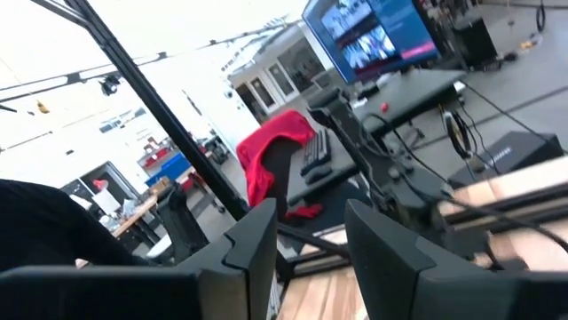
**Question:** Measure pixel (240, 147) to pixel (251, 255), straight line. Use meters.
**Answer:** 1.76 metres

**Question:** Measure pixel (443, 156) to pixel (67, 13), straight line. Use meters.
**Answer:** 2.61 metres

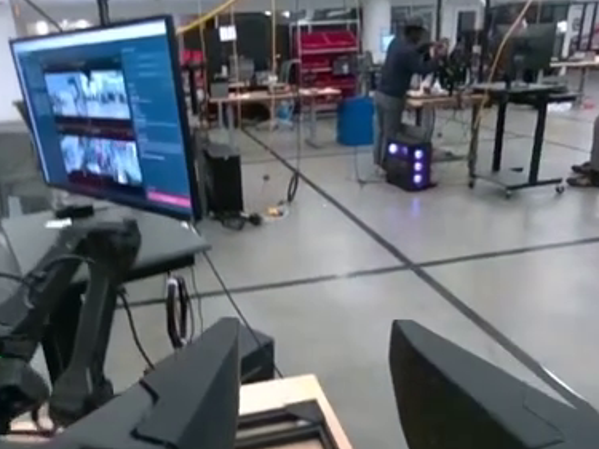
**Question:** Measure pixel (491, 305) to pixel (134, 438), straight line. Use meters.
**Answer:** 3.28 metres

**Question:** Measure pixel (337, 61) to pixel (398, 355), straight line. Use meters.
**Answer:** 6.32 metres

